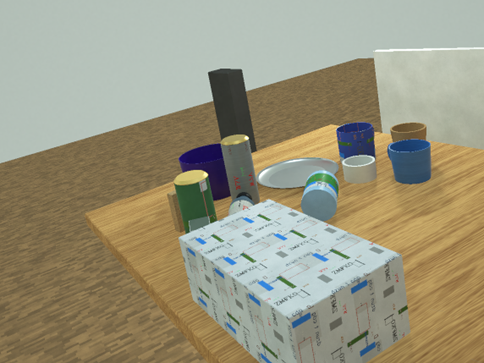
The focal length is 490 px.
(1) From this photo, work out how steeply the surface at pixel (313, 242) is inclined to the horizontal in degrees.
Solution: 0
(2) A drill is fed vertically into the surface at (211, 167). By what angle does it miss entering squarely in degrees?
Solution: 86
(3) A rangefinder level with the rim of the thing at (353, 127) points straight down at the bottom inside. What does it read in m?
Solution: 0.070
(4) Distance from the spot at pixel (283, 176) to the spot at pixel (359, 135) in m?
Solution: 0.177
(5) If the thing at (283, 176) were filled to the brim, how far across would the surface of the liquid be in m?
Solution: 0.166
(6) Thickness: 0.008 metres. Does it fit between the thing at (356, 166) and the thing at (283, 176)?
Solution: Yes.
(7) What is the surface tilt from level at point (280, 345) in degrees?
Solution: 90
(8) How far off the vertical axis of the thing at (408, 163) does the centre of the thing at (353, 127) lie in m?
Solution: 0.164
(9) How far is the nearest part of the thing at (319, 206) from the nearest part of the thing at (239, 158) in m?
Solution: 0.094
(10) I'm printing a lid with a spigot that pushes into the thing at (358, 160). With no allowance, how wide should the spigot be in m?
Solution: 0.054
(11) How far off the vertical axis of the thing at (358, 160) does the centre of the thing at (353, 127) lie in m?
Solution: 0.107
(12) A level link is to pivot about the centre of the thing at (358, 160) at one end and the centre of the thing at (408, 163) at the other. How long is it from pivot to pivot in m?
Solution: 0.098
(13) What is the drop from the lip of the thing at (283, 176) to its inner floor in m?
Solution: 0.009
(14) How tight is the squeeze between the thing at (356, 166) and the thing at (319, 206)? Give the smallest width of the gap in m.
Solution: 0.047
